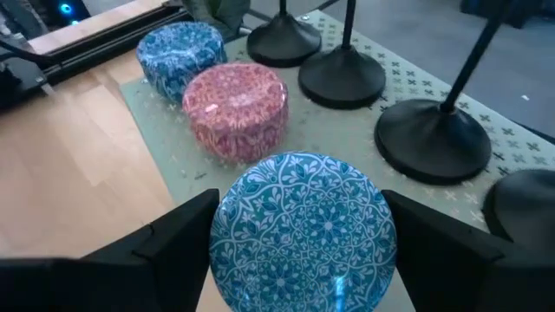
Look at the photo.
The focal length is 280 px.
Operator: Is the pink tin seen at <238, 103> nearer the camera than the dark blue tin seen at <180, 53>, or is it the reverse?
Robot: the pink tin
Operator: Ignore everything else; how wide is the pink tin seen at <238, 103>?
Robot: 2.3 inches
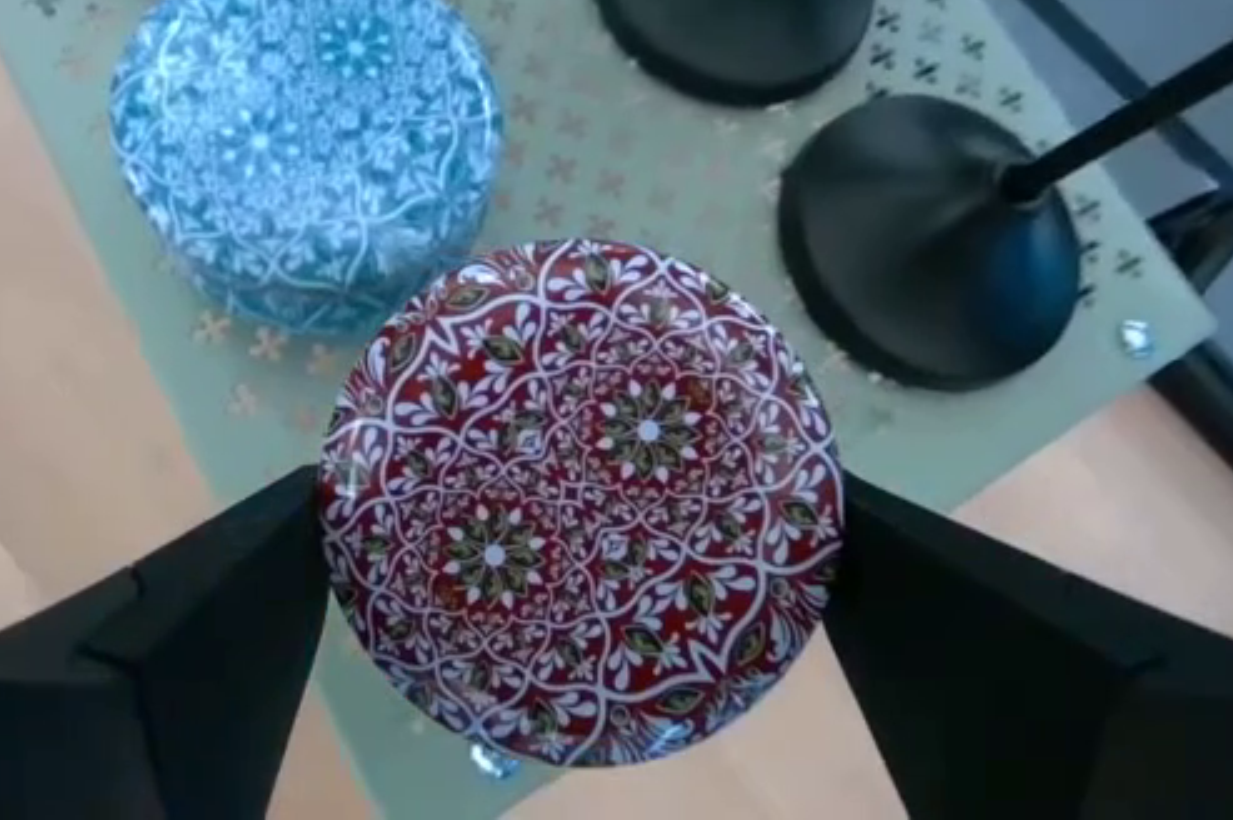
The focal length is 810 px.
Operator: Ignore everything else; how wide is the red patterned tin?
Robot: 2.3 inches
